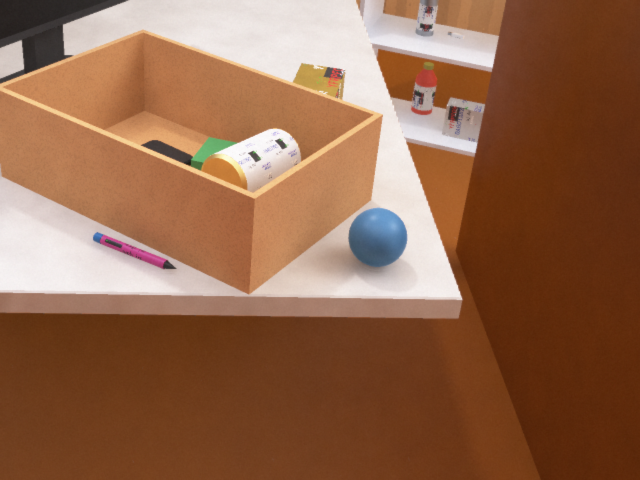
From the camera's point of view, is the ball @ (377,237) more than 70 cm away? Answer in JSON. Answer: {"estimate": true}
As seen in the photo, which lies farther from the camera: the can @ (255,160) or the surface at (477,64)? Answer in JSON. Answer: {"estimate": "surface at (477,64)"}
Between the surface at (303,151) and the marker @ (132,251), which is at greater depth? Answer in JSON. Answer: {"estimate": "surface at (303,151)"}
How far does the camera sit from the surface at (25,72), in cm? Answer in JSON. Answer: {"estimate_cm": 134.1}
